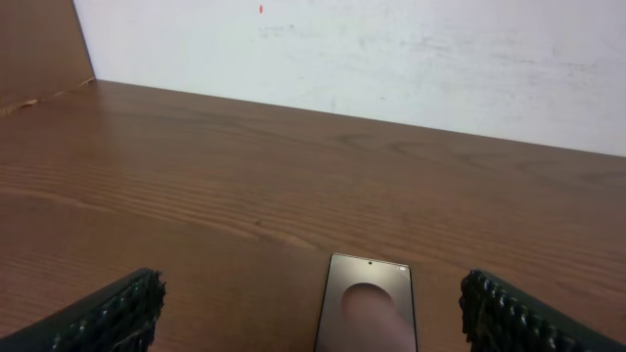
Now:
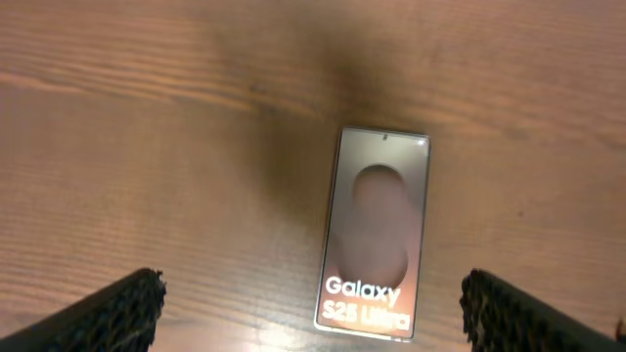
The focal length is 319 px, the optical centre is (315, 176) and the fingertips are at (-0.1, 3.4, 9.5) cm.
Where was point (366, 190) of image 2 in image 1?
[354, 303]
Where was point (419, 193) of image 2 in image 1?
[406, 308]
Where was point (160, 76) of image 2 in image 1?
[182, 208]
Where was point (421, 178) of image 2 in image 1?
[406, 295]
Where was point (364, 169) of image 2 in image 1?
[352, 286]
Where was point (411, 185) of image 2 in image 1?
[397, 301]
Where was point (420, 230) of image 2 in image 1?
[414, 340]
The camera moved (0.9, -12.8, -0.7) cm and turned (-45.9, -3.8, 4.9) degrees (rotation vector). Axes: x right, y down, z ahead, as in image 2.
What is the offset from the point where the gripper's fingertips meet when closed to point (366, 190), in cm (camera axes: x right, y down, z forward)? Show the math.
Same point in image 1: (354, 303)
Lens distortion: small
Without the rotation = (354, 303) rotated by (45.9, 3.8, -4.9) degrees = (377, 28)
Parallax in y = 28 - 190 = -162 px
Pixels from centre = 28 - 176 = -148 px
Depth = (focal length * move down - pixels from centre * move ahead) / parallax = (319 * (-12.8) - (-148) * (-0.7)) / (-162) = (-4083.2 - 103.6) / (-162) = -4186.8 / (-162) = 25.8 cm
Right of the camera = (x - centre x) * depth / focal length = (366 - 315) * 25.8 / 319 = 4.1 cm
Down from the camera = (y - centre y) * depth / focal length = (190 - 176) * 25.8 / 319 = 1.1 cm
Offset = (right, down, depth) - fingertips = (4.1, 1.1, 25.8) - (-0.1, 3.4, 9.5) = (4.2, -2.3, 16.3) cm
Between the fingers? no
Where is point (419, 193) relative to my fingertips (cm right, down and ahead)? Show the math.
Same point in image 1: (406, 308)
Lens distortion: small
Without the rotation = (406, 308) rotated by (45.9, 3.8, -4.9) degrees = (432, 28)
Parallax in y = 28 - 193 = -165 px
Pixels from centre = 28 - 176 = -148 px
Depth = (focal length * move down - pixels from centre * move ahead) / parallax = (319 * (-12.8) - (-148) * (-0.7)) / (-165) = (-4083.2 - 103.6) / (-165) = -4186.8 / (-165) = 25.4 cm
Right of the camera = (x - centre x) * depth / focal length = (419 - 315) * 25.4 / 319 = 8.3 cm
Down from the camera = (y - centre y) * depth / focal length = (193 - 176) * 25.4 / 319 = 1.4 cm
Offset = (right, down, depth) - fingertips = (8.3, 1.4, 25.4) - (-0.1, 3.4, 9.5) = (8.4, -2.0, 15.9) cm
Between the fingers? no
